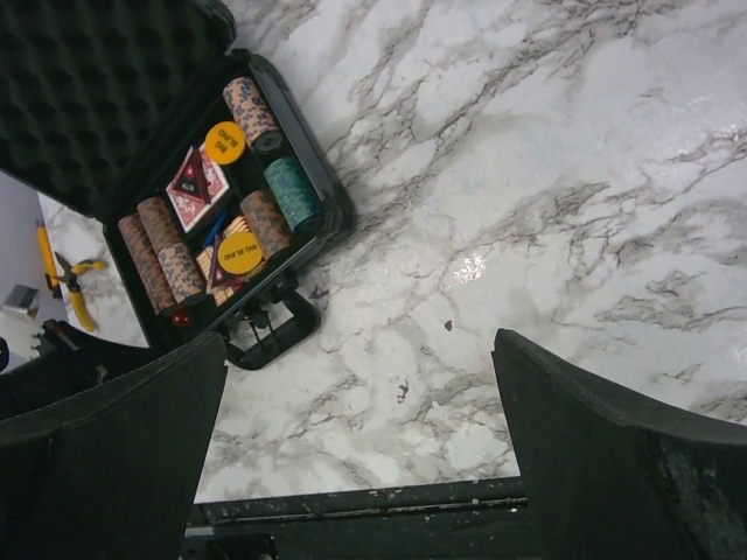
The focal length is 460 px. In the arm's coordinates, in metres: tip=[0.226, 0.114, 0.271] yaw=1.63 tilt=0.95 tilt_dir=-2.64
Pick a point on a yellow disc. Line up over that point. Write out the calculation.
Yellow disc: at (224, 142)
Where the gripper would land: (541, 292)
Offset right in the image ~ -0.324 m
Offset up in the image ~ 0.162 m
Image right, in the arm's axes = (cos(yaw), sin(yaw)) = (cos(1.63), sin(1.63)) = (-0.059, 0.998)
Image up, in the arm's axes = (-sin(yaw), cos(yaw)) = (-0.998, -0.059)
Move = offset right * image right + offset up * image up = -0.324 * (-0.059, 0.998) + 0.162 * (-0.998, -0.059) = (-0.143, -0.333) m
New position = tip + move = (0.226, 0.114) + (-0.143, -0.333) = (0.083, -0.219) m
Length of the move = sqrt((-0.143)**2 + (-0.333)**2) = 0.362 m
Already lined up (within 0.02 m)? 0.362 >= 0.02, so no
